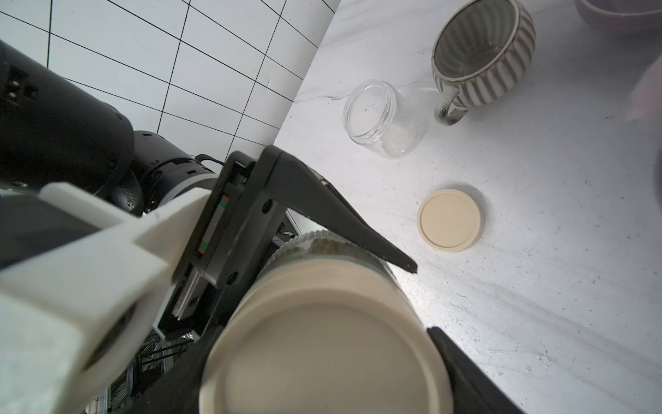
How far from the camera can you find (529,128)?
11.43 inches

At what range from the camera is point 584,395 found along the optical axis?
0.237m

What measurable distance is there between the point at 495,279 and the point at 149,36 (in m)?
0.678

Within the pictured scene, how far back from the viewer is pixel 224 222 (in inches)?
4.57

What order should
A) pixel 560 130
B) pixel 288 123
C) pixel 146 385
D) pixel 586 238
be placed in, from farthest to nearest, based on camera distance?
pixel 146 385, pixel 288 123, pixel 560 130, pixel 586 238

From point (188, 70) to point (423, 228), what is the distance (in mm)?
554

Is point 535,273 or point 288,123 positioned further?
point 288,123

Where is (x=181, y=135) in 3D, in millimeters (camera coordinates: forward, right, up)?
(565, -364, 161)

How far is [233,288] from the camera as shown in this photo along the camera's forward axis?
12.6 cm

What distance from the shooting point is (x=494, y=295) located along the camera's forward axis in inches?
11.53

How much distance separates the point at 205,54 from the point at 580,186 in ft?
2.132

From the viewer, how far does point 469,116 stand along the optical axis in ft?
1.103

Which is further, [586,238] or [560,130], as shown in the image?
[560,130]

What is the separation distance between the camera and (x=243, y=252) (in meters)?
0.120

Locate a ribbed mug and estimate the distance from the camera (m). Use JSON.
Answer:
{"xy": [483, 51], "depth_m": 0.308}

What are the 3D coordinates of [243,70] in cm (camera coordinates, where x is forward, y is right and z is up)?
(55.8, -21.0, 30.2)

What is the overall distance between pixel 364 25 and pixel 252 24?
0.795 ft

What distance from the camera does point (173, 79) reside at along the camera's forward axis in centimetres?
49.4
